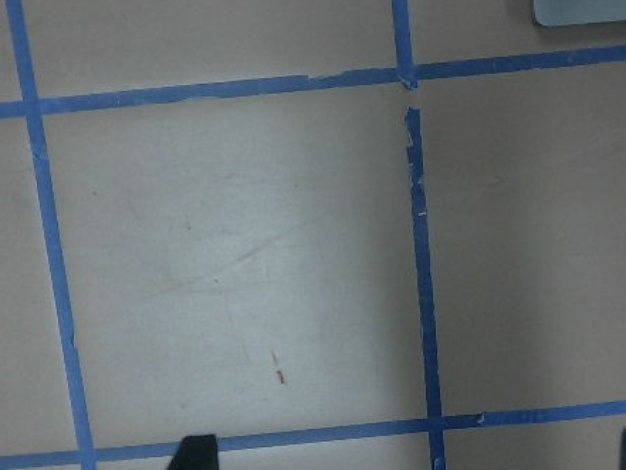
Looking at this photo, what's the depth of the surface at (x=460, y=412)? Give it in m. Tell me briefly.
0.456 m from the camera.
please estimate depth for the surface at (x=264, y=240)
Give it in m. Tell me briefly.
That's 0.441 m.
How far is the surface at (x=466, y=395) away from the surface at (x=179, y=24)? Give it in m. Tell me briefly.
Roughly 0.311 m.
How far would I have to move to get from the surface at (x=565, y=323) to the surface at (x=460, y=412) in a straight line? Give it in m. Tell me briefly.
The distance is about 0.095 m.
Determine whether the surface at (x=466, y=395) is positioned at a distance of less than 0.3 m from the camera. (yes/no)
no
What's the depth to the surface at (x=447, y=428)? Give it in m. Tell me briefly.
The depth is 0.458 m.
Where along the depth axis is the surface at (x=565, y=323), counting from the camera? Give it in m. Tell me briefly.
The depth is 0.439 m.
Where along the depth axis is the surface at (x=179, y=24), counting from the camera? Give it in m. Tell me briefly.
Somewhere near 0.418 m.
